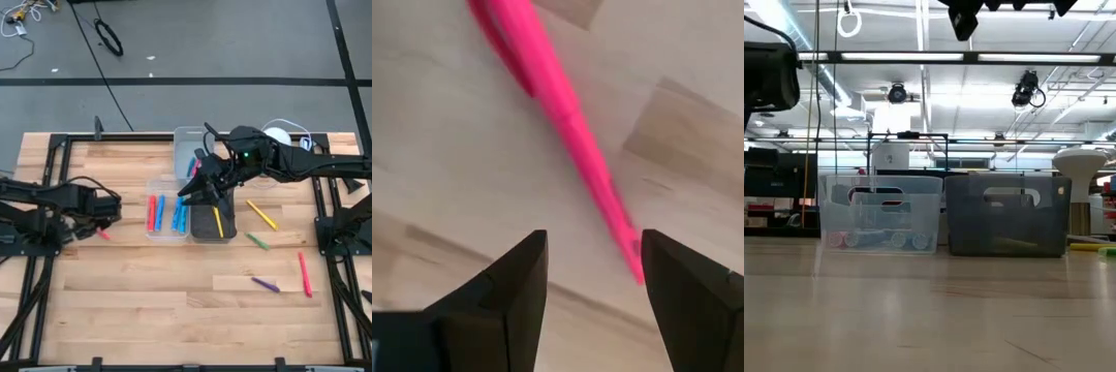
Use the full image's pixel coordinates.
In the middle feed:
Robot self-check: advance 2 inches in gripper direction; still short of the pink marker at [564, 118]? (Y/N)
N.
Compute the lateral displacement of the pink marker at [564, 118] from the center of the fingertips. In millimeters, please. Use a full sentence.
Measured sideways from the fingers, the position of the pink marker at [564, 118] is 11 millimeters to the left.
